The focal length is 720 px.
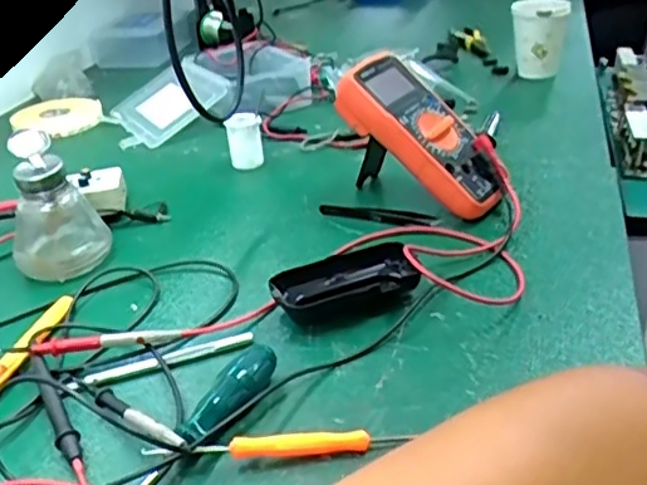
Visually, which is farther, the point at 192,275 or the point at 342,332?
the point at 192,275

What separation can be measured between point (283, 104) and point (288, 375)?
1.595 feet

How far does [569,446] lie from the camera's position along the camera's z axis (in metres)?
0.26

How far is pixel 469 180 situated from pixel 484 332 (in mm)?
171

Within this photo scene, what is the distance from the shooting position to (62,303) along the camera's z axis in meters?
0.56

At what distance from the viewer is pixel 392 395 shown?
1.476 feet

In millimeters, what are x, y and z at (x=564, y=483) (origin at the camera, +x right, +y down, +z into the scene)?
(82, 81, 244)

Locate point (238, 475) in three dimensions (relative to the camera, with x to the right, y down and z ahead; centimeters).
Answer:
(-4.9, 13.3, 40.6)

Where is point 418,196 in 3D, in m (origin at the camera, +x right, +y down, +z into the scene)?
(0.090, -0.043, 0.674)

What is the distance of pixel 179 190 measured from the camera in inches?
28.82

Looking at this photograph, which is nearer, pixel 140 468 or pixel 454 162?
pixel 140 468

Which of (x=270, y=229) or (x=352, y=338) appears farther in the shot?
(x=270, y=229)

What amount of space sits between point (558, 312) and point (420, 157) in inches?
7.10

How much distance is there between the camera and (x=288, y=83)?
90.3 cm

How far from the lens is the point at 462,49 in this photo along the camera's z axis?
1.07 metres

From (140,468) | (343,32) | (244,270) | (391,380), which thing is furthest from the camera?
(343,32)

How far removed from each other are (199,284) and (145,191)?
197 mm

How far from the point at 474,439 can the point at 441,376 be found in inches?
8.67

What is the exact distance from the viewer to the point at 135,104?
960 mm

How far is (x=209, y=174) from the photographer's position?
2.516ft

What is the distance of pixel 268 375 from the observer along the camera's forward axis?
1.498 ft

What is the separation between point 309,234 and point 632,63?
0.47m

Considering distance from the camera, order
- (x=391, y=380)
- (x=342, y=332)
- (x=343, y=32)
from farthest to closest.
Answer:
(x=343, y=32), (x=342, y=332), (x=391, y=380)
